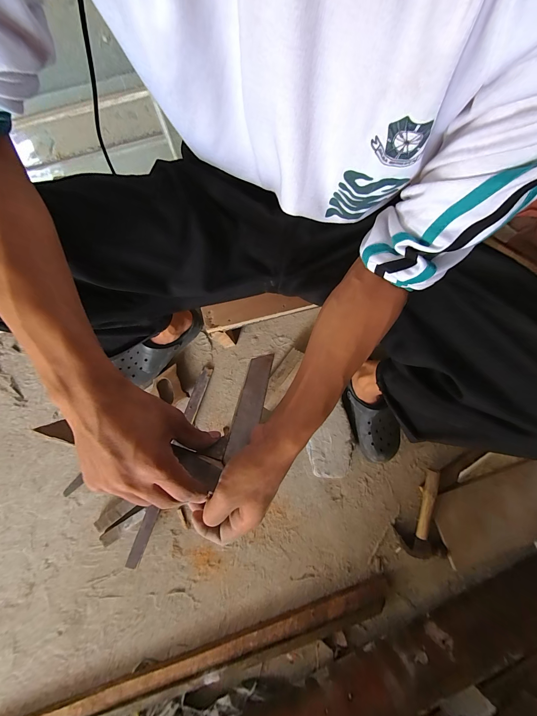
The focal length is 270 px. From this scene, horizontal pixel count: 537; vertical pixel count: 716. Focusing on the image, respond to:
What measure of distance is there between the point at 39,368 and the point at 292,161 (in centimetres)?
28.1

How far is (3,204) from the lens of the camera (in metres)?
0.216

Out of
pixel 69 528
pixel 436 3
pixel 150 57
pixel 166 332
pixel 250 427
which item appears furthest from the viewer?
pixel 69 528

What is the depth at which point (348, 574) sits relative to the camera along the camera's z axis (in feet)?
2.232

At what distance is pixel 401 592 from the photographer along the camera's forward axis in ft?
2.245

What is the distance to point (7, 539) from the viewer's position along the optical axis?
2.256 ft

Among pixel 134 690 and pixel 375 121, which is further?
pixel 134 690

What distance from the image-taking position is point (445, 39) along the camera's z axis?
14.5cm

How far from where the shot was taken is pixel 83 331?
9.49 inches

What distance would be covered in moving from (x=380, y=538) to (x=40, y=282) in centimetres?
84.6

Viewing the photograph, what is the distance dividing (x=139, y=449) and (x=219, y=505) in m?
0.091

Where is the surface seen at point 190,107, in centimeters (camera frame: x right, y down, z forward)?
(-7.0, -22.5, 24.5)

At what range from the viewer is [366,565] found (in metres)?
0.684

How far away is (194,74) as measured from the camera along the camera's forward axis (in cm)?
21.6

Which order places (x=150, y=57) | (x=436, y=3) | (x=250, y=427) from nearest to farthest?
(x=436, y=3) → (x=150, y=57) → (x=250, y=427)

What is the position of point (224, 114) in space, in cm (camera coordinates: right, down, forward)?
(-4.2, -23.0, 25.8)

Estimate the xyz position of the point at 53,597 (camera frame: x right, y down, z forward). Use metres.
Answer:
(-0.528, 0.589, 0.672)

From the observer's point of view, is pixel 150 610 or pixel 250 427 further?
pixel 150 610

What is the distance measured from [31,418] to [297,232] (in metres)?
0.803

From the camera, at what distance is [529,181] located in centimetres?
18.8

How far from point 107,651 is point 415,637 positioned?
732mm

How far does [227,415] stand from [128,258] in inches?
18.82

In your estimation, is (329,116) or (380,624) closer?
(329,116)
